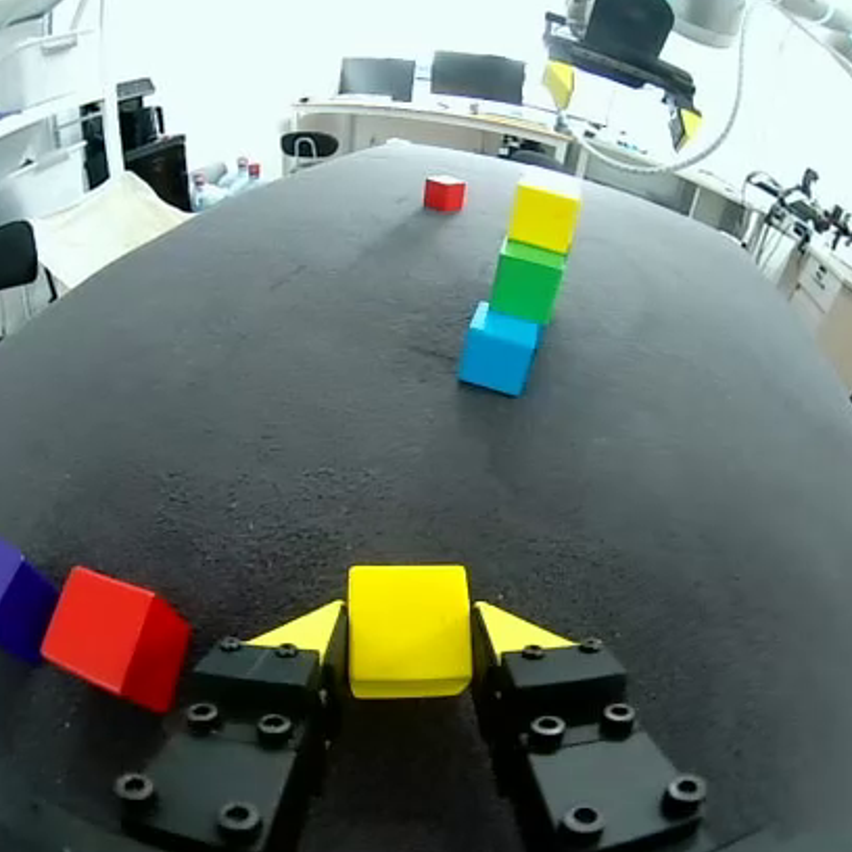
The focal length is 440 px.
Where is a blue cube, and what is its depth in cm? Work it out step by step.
Location: (502, 343)
Edges: (485, 387), (510, 316)
Size in the image = sqrt((510 - 485)**2 + (387 - 316)**2) = 75 px
True size ~ 3.5 cm
Distance = focal length * true size / size in the image = 440 * 3.5 / 75 = 20.5 cm
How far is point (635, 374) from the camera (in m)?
0.232
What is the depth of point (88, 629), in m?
0.086
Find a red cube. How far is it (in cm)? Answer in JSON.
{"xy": [117, 635], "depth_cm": 8.7}
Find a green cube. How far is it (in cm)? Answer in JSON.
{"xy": [529, 274], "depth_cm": 18.3}
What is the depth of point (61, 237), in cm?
89.6
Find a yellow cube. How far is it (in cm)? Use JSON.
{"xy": [543, 222], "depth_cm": 18.3}
